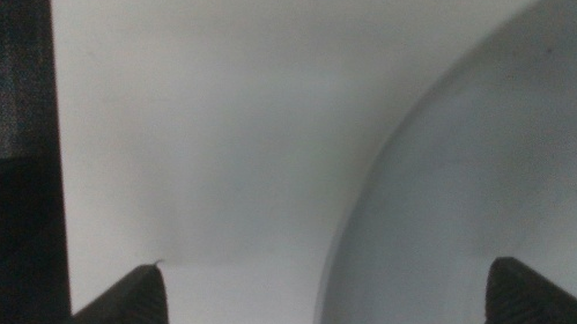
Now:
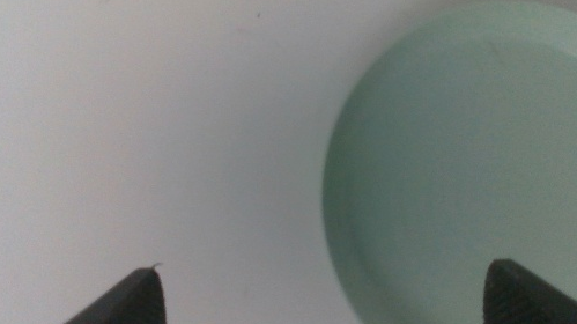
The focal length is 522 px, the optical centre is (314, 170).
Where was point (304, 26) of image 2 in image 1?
out of view
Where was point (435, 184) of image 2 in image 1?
out of view
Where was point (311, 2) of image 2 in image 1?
out of view
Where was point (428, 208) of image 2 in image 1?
out of view
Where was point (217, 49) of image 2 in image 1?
out of view
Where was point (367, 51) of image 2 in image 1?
out of view
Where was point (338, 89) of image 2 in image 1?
out of view
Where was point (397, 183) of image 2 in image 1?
out of view
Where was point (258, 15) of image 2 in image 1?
out of view
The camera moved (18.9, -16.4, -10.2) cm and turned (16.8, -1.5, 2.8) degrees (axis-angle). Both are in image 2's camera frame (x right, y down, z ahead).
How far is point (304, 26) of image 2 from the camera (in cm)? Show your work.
Same point in image 1: out of view, so can't triangulate
Depth ≈ 26.2 cm
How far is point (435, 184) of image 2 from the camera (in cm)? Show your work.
Same point in image 1: out of view, so can't triangulate
Depth ≈ 25.8 cm
